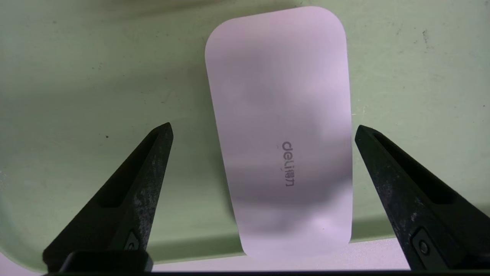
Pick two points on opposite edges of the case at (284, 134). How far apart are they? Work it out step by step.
True size ≈ 6.0 cm
Opposite edges: (220, 146), (351, 123)
Size in the image = √((351 − 220)² + (146 − 123)²) = 133 px
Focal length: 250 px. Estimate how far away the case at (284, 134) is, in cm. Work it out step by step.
Depth = focal length × true size ÷ size in the image = 250 × 6.0 ÷ 133 = 11.3 cm
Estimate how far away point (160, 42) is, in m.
0.130
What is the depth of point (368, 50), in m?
0.129
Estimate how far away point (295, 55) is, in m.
0.104
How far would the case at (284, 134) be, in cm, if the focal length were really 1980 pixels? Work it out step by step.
Depth = focal length × true size ÷ size in the image = 1980 × 6.0 ÷ 133 = 89.3 cm
